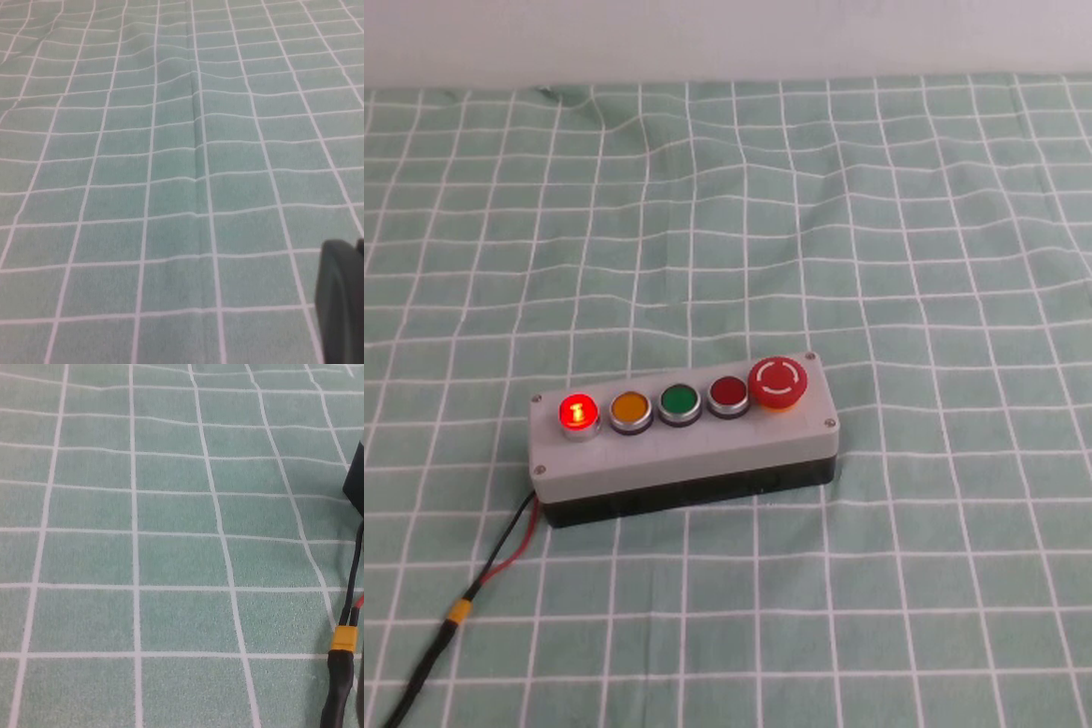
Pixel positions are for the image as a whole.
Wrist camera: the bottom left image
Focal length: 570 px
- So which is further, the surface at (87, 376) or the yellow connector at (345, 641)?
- The surface at (87, 376) is farther.
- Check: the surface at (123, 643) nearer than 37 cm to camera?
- Yes
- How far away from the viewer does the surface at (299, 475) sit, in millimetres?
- Depth: 361 mm.
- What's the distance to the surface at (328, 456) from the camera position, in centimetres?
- 38.1 cm from the camera.
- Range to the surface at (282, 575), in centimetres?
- About 29.4 cm from the camera.
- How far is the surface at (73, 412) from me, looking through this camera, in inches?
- I'd estimate 15.3 in.
